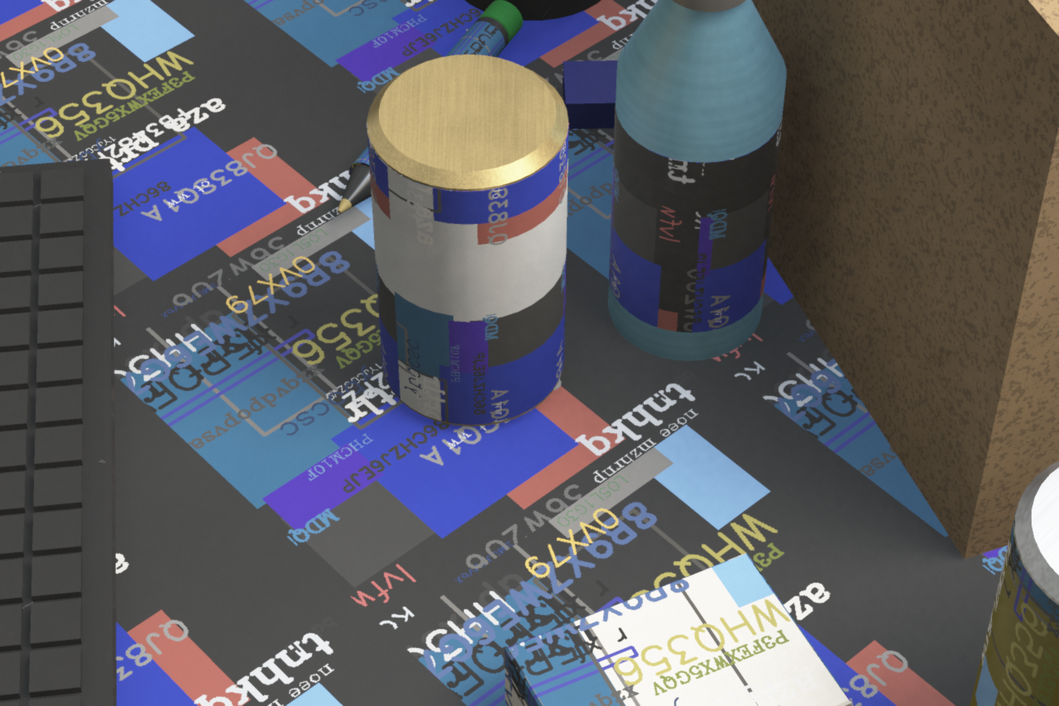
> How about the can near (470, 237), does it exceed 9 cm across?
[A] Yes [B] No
B
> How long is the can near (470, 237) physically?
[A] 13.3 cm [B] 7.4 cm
A
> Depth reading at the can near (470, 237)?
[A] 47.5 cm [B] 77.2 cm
B
